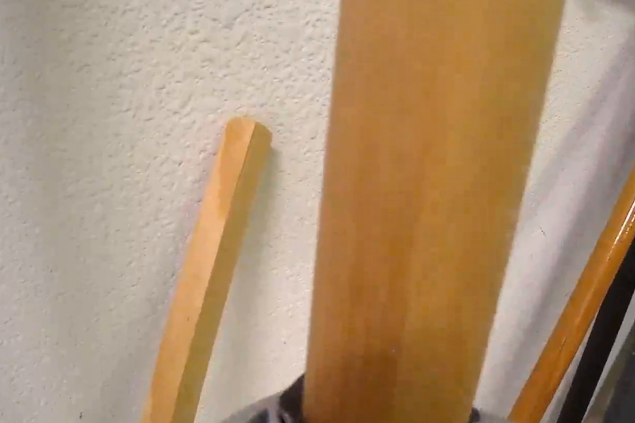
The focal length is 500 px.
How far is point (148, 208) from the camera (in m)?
0.271
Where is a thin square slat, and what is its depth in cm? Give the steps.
Pixel: (204, 296)
Endpoints: (175, 289), (225, 303)
Size in the image = √((225 - 175)² + (303 - 289)²) = 52 px
True size ≈ 2.6 cm
Distance = focal length · true size / size in the image = 500 · 2.6 / 52 = 25.0 cm
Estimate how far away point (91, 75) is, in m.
0.225
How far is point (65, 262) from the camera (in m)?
0.259
